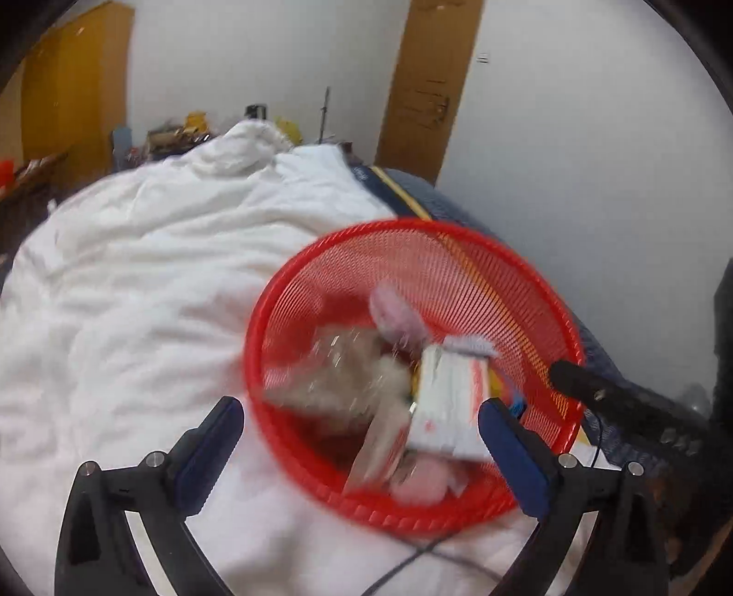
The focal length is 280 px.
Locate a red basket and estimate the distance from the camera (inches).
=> [458, 257], 13.9 inches
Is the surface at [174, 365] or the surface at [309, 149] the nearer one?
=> surface at [174, 365]
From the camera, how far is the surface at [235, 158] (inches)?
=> 21.7
